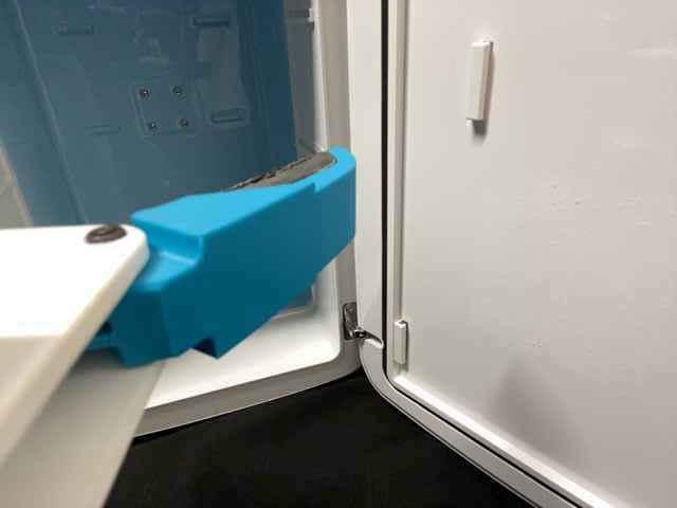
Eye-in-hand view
[request] What depth does the camera see the surface at (402, 123) at? Round it. Say it as you would aloud.
[reply] twenty-six centimetres
[request] Depth to the surface at (583, 396), please. Round it. Say it as you would aloud.
[reply] twenty-three centimetres
[request] If I'm looking through this camera, how far away is the surface at (246, 464)? Round it. Say it as you would aloud.
[reply] thirty-three centimetres
[request] How far does the camera sit from the surface at (513, 352)? Round it. Say it as you would aloud.
[reply] twenty-six centimetres
[request] Order the surface at (328, 18) and the surface at (655, 203) by distance to the camera: which is closest?
[reply] the surface at (655, 203)
[request] What's the camera depth reading for the surface at (597, 486)? Round it. Say it as you would aloud.
[reply] twenty-five centimetres
[request] Estimate the true distance between the surface at (597, 486) and the surface at (655, 203). Round it. Say it as you would aloud.
[reply] sixteen centimetres
